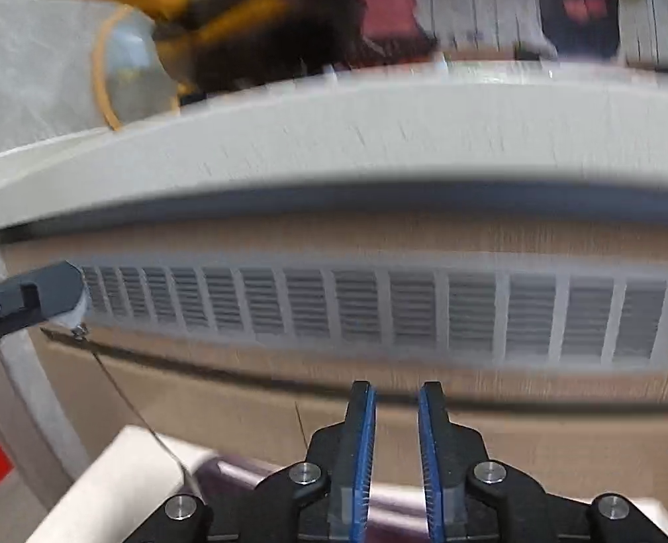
Q: What's the range from the camera to the spot at (457, 293)?
A: 0.246 m
Q: Which lies at a shorter distance from the camera: the spot at (434, 149) or the spot at (494, 444)?
A: The spot at (434, 149)
Q: Work out how far the spot at (257, 201) is from the camera's viewpoint.
A: 0.276 m
Q: Tell me how far into the scene the spot at (89, 99) sits, measured from the camera.
A: 0.599 m
Q: What's the camera's distance to the spot at (667, 228)?
A: 0.180 m
Q: In three-dimensional space, how far apart are the spot at (255, 443) and the spot at (257, 201)?
A: 0.243 m
